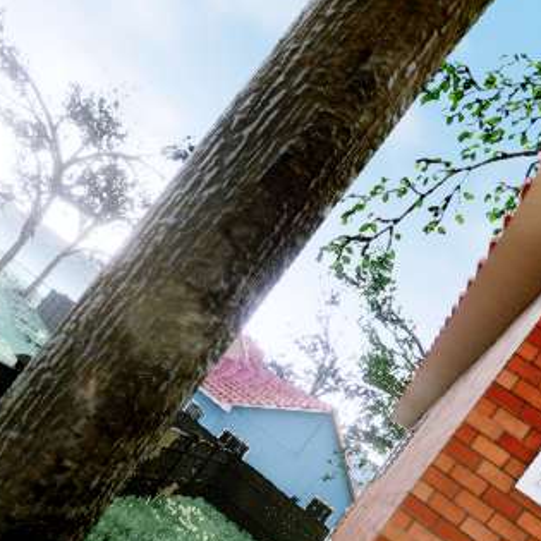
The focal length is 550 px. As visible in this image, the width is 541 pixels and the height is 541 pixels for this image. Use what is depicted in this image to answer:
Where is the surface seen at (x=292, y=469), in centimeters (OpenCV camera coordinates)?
(116, 1033, 2726)

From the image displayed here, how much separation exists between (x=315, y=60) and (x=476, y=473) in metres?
3.01

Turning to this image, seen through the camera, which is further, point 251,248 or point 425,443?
point 425,443

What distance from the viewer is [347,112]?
2.06m

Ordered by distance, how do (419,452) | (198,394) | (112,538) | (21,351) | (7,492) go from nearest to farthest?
1. (7,492)
2. (419,452)
3. (112,538)
4. (21,351)
5. (198,394)

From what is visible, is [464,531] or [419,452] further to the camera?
[419,452]

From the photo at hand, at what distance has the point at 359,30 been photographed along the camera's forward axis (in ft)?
6.77

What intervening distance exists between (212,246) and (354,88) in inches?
28.7

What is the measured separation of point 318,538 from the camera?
1998cm

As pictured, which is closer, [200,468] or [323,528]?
[200,468]

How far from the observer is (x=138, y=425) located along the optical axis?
1885mm

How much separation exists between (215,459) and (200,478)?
2.96 feet

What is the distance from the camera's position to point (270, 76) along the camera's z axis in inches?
82.7

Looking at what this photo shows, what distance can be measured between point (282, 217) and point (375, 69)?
0.59m

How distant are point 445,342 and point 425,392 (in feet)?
11.4

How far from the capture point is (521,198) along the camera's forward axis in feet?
17.4

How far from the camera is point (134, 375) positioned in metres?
1.87

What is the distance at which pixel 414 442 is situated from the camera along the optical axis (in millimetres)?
7855

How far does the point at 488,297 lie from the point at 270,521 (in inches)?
673

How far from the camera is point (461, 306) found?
7128 mm

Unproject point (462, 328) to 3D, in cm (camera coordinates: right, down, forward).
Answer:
(257, 84, 765)

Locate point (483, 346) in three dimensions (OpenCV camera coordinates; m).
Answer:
(2.86, 1.07, 7.66)

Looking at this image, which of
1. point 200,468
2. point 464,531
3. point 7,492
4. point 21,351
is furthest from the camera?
point 21,351
